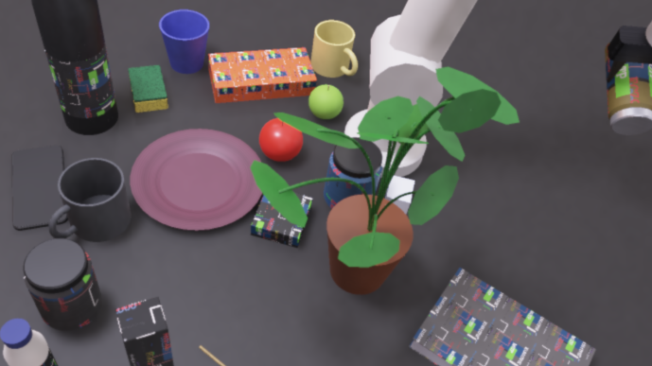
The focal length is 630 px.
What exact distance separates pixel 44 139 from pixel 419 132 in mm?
638

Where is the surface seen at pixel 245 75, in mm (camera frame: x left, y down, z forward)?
(144, -193, 1133)

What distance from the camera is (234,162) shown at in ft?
3.405

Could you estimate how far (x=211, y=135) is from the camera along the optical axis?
1061 millimetres

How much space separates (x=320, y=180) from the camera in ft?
2.287

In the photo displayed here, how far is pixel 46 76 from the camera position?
1124mm

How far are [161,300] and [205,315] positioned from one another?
0.066 meters

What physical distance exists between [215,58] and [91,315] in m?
0.533

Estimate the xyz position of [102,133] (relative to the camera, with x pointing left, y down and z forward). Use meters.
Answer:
(0.374, -0.083, 1.052)

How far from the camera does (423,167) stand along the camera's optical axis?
1091 mm

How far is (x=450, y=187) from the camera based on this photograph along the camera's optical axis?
0.785 meters

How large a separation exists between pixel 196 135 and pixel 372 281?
1.316 feet

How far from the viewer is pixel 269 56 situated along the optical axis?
3.855ft

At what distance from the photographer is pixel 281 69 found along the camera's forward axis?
1.155m
